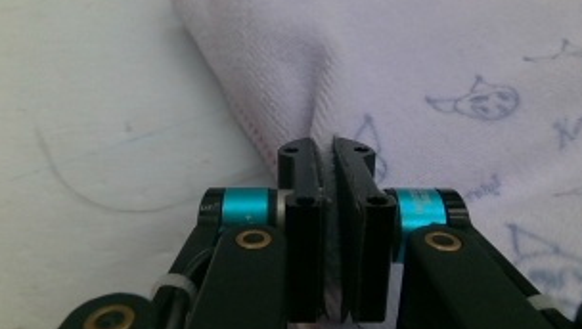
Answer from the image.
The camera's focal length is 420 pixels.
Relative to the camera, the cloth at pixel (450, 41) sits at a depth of 6.2 in.
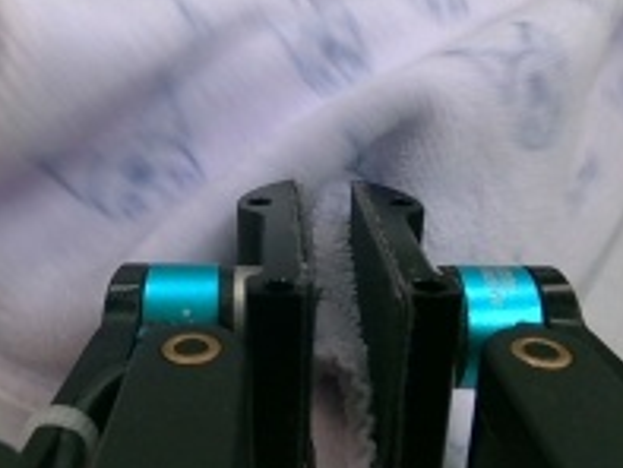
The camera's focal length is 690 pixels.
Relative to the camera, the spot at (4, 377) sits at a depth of 4.6 in.
